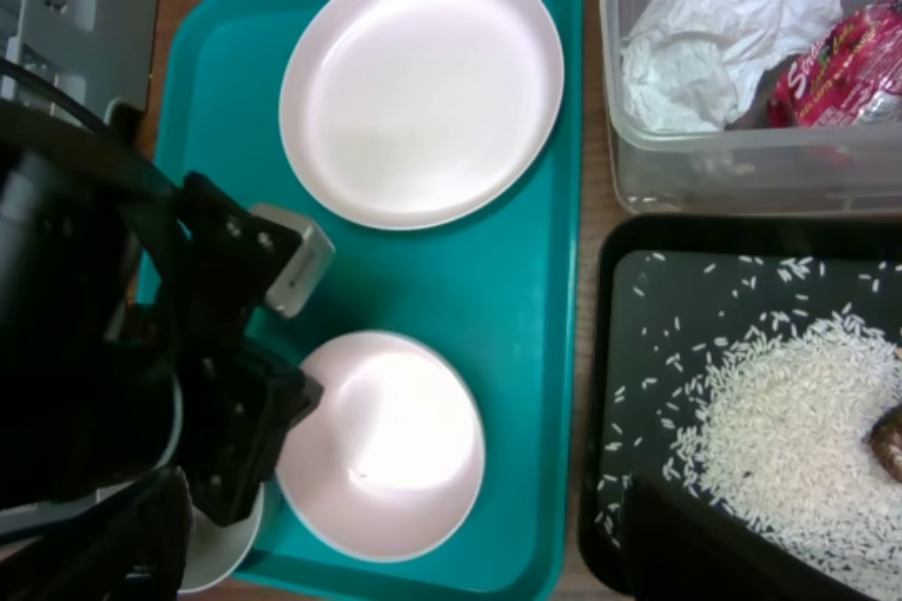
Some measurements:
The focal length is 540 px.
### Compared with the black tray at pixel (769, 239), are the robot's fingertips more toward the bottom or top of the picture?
Bottom

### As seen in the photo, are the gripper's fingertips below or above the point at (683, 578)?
Above

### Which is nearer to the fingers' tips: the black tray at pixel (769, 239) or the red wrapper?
Nearer: the black tray

